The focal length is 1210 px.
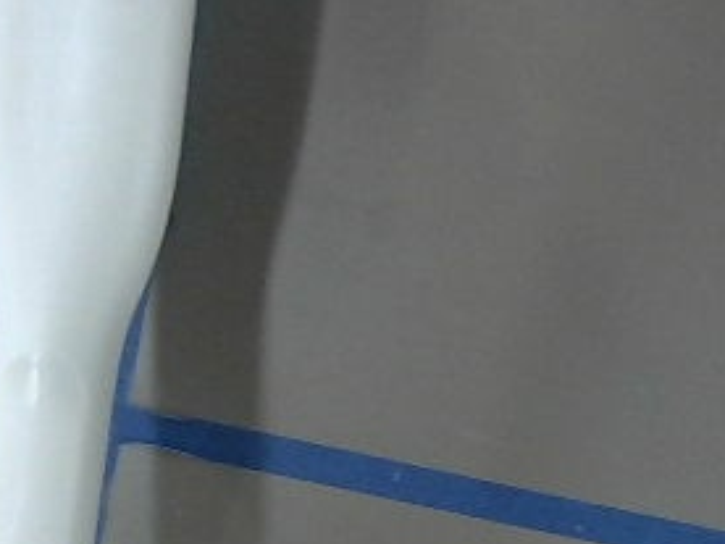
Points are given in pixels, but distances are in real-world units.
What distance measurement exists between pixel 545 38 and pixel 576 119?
19mm

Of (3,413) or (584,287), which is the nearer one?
(3,413)

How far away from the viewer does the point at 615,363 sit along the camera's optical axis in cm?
28.8

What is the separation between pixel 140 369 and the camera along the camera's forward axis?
28.7cm

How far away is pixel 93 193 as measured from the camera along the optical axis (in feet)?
0.73

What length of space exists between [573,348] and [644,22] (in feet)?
0.25

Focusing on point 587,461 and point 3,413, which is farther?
point 587,461

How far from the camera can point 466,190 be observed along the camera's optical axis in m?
0.28

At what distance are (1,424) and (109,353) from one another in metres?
0.02

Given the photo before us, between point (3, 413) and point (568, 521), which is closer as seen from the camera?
point (3, 413)

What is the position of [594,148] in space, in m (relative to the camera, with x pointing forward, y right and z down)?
(0.279, 0.053, -0.028)

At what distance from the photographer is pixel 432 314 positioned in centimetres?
28.6

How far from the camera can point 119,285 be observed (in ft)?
0.75

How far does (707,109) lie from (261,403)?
0.407 ft

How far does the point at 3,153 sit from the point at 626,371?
0.493 ft

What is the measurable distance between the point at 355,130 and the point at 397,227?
0.079ft

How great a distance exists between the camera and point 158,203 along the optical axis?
0.23 m

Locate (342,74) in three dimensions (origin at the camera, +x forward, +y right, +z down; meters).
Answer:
(0.276, -0.004, -0.044)

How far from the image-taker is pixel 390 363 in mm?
288

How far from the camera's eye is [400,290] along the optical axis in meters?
0.28

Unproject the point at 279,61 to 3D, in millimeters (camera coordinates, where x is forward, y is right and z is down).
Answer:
(275, -18, -47)
